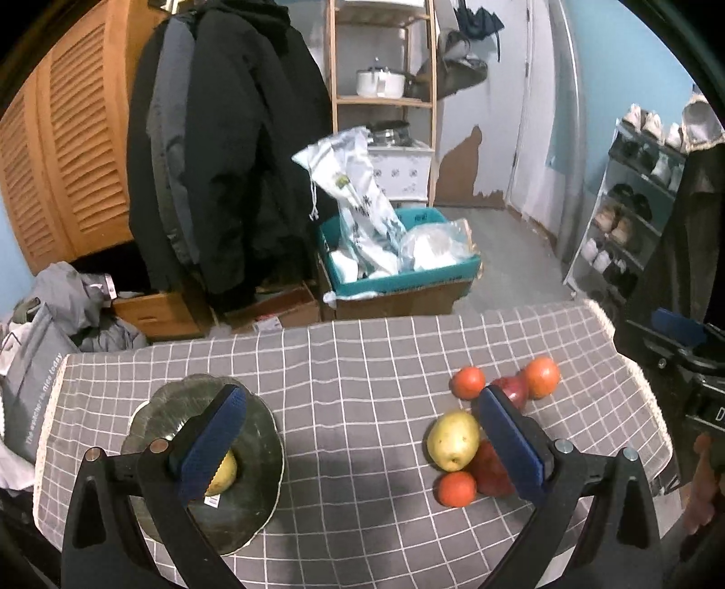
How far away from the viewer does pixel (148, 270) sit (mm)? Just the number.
548
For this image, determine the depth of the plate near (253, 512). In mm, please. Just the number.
235
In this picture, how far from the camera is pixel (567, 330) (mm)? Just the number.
425
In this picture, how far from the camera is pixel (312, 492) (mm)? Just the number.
245
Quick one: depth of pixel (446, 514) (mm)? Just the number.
238
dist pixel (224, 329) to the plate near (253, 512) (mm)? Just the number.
771
